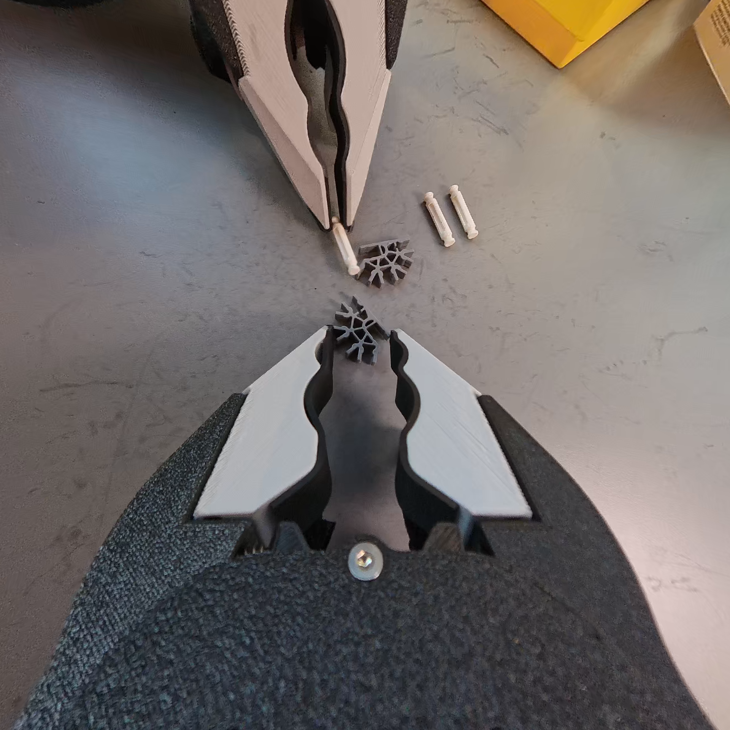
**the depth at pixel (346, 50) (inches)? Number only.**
4.8

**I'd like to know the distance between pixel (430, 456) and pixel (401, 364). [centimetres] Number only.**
4.7

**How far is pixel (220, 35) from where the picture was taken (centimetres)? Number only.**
11.1

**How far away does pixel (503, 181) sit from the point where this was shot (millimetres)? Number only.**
193

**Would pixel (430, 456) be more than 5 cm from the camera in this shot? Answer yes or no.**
yes

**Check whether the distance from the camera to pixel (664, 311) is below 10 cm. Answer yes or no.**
no

